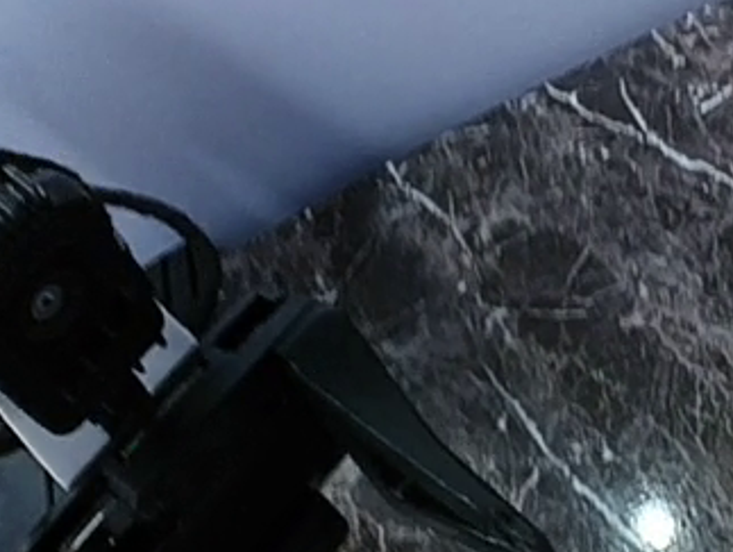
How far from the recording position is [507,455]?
0.449 metres

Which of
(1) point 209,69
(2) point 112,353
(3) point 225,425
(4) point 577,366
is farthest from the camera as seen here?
(1) point 209,69

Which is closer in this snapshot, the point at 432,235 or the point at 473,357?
the point at 473,357

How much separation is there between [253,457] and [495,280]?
14.92 inches

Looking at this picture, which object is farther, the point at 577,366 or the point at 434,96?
the point at 434,96

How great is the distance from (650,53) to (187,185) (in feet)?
1.443

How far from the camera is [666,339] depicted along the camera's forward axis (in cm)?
45.4

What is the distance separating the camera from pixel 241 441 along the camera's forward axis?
189 millimetres

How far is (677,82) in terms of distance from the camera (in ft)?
2.016

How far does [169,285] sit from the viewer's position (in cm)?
71.9

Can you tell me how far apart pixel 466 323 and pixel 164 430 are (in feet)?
1.211

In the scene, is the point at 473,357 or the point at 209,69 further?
the point at 209,69

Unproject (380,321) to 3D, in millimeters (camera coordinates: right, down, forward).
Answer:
(10, 33, 571)

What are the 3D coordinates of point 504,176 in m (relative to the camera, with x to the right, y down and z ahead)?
(0.111, -0.082, 0.622)

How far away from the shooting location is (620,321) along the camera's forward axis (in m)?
0.478

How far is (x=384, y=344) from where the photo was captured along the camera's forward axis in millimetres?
553

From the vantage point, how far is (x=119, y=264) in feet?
0.487

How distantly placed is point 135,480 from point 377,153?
1.934 ft

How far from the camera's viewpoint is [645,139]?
0.583 metres

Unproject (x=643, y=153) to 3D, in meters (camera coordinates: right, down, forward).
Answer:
(0.213, -0.098, 0.573)

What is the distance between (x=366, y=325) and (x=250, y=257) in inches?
6.64

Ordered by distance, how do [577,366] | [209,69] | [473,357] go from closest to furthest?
[577,366] → [473,357] → [209,69]

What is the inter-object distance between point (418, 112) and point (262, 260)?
0.202 metres
